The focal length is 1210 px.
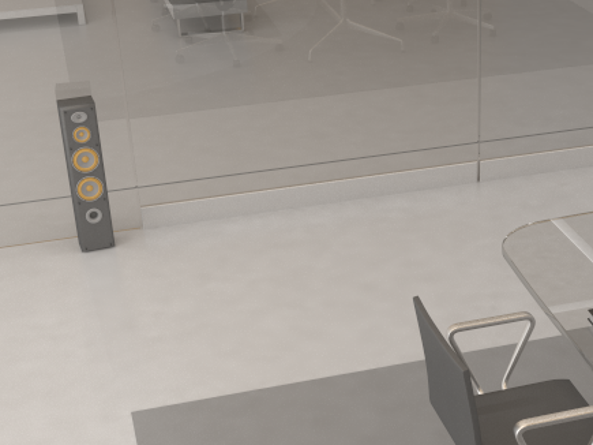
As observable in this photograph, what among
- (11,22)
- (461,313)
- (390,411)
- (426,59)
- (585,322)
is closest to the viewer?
(585,322)

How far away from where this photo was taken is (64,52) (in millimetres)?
5482

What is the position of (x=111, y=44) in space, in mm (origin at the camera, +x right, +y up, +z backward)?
(-819, 791, -5513)

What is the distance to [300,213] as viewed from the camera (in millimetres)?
5949

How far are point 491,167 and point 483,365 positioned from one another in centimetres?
180

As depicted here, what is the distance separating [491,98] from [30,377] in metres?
2.66

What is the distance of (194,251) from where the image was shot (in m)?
5.63

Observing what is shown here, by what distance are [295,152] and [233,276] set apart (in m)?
0.82

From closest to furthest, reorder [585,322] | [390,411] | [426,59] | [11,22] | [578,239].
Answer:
1. [585,322]
2. [578,239]
3. [390,411]
4. [11,22]
5. [426,59]

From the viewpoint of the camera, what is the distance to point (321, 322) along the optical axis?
195 inches

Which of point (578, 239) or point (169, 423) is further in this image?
point (169, 423)

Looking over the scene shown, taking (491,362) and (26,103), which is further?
(26,103)

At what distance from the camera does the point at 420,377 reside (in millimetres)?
4532

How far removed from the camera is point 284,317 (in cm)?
502

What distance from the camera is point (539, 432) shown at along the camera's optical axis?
3.45 meters

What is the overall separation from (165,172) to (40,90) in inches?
26.9

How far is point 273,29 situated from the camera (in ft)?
18.5

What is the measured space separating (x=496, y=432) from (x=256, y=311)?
1.80 metres

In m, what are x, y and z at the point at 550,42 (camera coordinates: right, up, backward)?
(1.26, 0.89, -5.96)

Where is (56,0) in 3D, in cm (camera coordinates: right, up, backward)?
(-103, 96, -539)

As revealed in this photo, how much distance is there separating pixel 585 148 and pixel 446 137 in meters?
0.78

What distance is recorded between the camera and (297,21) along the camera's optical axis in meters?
5.64

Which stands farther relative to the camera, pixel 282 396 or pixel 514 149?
pixel 514 149
